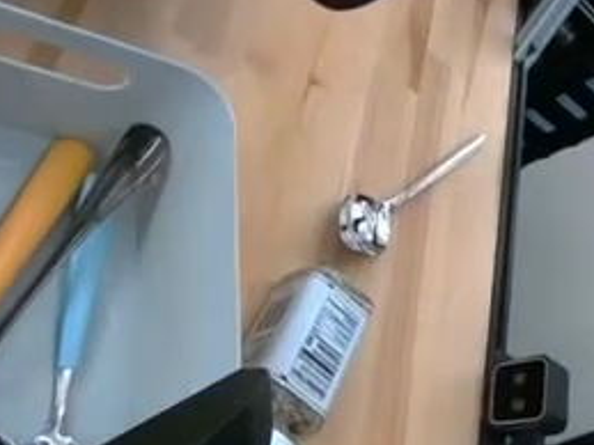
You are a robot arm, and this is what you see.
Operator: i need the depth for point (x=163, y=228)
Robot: Its depth is about 353 mm.
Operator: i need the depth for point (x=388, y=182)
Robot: Its depth is about 496 mm.
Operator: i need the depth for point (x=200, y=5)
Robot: Its depth is about 447 mm.
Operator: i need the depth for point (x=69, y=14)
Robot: Its depth is about 397 mm.
